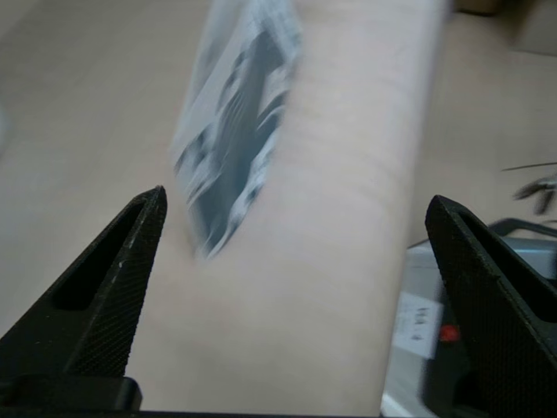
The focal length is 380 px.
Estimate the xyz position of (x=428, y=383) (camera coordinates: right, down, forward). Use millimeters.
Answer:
(253, 295, 637)

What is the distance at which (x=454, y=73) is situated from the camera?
4.467 ft

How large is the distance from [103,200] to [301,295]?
0.13 metres

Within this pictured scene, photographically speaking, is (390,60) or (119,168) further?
(390,60)

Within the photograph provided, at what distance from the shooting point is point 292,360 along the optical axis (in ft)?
0.57

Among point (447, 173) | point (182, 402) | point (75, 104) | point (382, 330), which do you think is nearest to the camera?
point (182, 402)

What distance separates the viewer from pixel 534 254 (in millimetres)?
730

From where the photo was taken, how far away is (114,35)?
31.2cm

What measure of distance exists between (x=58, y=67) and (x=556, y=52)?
1672 mm

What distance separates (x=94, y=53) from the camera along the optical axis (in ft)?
0.99

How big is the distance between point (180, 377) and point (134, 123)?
170 mm

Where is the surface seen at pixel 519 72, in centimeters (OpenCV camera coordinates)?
(85.6, -48.3, 136.1)

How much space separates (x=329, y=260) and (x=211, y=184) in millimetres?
74

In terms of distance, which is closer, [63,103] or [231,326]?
[231,326]

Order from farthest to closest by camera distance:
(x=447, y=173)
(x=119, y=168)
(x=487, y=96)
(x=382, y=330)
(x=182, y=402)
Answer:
1. (x=487, y=96)
2. (x=447, y=173)
3. (x=119, y=168)
4. (x=382, y=330)
5. (x=182, y=402)

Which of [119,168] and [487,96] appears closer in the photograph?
[119,168]

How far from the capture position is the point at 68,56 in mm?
302

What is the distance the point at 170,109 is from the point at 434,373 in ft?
2.03

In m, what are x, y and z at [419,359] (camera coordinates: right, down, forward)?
(0.244, 0.260, 0.653)

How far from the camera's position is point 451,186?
1133 millimetres

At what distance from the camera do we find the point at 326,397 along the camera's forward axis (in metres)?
0.17

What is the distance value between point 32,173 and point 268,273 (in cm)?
17.0

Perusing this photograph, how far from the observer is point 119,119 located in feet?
0.85
